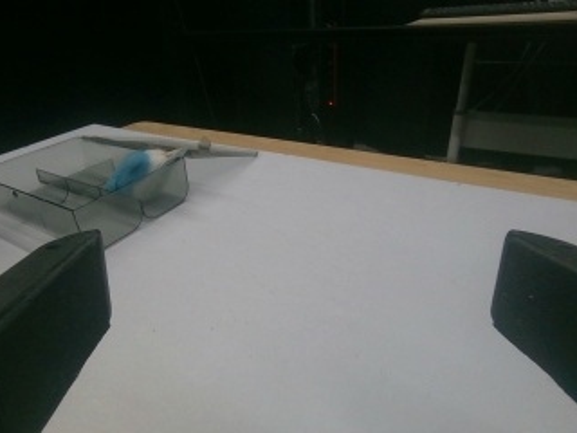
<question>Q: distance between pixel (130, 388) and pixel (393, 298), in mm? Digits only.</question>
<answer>164</answer>
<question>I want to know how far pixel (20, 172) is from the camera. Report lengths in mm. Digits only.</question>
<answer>408</answer>
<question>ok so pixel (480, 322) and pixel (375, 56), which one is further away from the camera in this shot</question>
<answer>pixel (375, 56)</answer>
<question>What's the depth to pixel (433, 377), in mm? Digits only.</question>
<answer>203</answer>
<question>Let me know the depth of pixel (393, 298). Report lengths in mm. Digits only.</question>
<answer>256</answer>
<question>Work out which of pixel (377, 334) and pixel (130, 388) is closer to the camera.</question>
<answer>pixel (130, 388)</answer>
